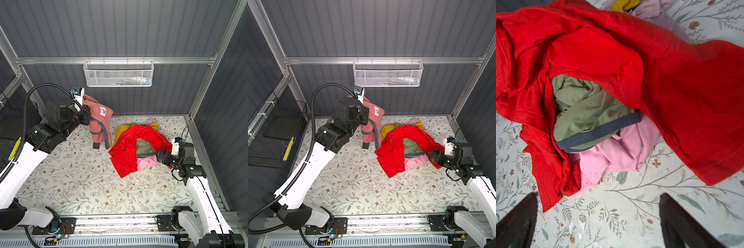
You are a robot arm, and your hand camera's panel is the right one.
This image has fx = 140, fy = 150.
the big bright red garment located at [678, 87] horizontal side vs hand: right
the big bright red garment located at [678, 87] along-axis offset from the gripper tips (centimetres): 16
